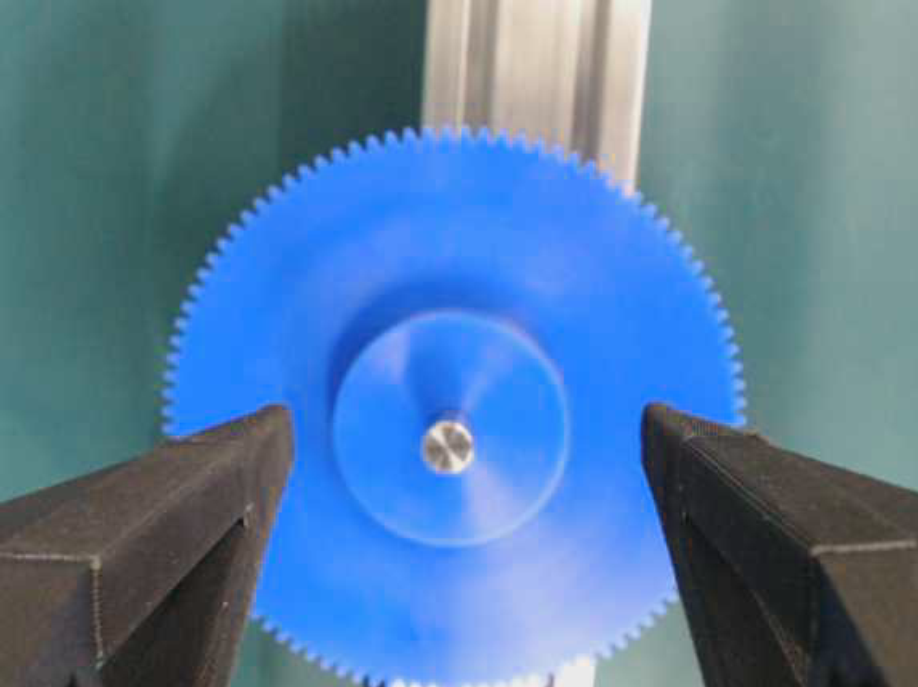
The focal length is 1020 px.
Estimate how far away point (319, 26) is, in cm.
29.9
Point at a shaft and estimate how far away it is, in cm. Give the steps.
Location: (446, 447)
Opposite edges: (448, 420), (448, 473)
Apparent size = 473 - 420 = 53 px
True size ≈ 1.2 cm
Depth = focal length * true size / apparent size = 1020 * 1.2 / 53 = 23.1 cm
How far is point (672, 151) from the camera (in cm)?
30.5
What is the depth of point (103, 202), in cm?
30.7
